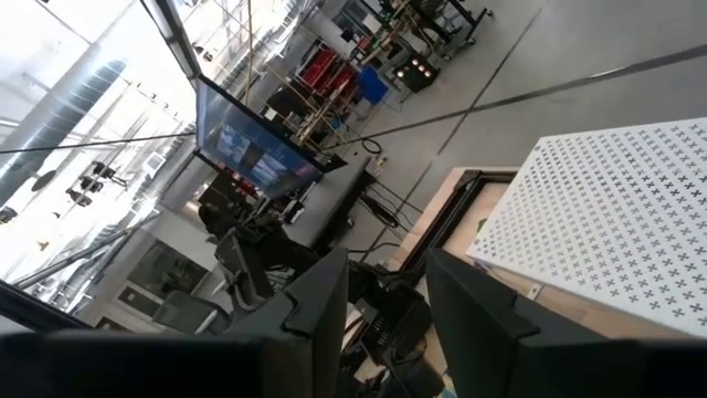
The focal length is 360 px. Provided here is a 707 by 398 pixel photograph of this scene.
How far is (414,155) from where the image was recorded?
12.878ft

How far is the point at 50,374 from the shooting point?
1.43 inches

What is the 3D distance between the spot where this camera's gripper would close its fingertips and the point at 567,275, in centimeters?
33.5

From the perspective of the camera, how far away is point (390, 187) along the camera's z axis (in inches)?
152.92

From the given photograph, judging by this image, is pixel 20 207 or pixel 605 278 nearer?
pixel 605 278

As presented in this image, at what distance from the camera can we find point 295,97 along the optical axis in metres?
5.67

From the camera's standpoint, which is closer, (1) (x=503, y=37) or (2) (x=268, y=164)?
(2) (x=268, y=164)

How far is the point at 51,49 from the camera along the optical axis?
9.568 feet

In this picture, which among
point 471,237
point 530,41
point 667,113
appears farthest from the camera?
point 530,41

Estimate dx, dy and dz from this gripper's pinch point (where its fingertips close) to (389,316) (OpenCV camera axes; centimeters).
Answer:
(6.4, 22.8, 65.7)

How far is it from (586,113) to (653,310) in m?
2.34

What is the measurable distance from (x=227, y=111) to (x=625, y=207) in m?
0.98

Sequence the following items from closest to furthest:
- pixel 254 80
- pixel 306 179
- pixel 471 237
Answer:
1. pixel 471 237
2. pixel 306 179
3. pixel 254 80

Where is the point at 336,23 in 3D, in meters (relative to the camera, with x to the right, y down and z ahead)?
(-0.277, -2.741, 5.571)

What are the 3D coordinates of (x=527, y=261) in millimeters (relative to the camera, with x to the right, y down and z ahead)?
(202, 71, 419)

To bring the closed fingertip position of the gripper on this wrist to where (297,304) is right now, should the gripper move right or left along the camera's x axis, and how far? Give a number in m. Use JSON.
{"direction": "left", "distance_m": 0.021}

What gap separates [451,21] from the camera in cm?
516.6

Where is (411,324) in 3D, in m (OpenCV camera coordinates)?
(0.108, 0.233, 0.678)

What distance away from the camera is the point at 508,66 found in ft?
11.38

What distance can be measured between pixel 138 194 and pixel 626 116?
16.370 feet

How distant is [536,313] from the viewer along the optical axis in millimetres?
66

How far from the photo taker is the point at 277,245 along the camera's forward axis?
0.59 meters

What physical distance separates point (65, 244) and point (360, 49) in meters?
4.72

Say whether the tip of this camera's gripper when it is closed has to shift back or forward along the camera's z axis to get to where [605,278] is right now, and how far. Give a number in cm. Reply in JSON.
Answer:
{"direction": "forward", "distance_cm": 22.5}

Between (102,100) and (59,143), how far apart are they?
0.53 metres

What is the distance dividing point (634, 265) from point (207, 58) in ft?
17.91

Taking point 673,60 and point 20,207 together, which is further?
point 20,207
